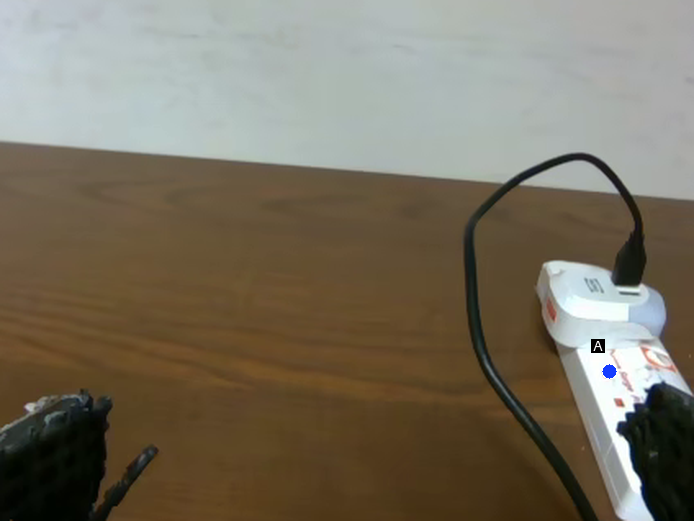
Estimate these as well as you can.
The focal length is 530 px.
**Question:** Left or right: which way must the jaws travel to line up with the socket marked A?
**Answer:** Right, no doubt.

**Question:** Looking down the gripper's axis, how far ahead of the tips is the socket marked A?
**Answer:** Looks like 18.6 cm.

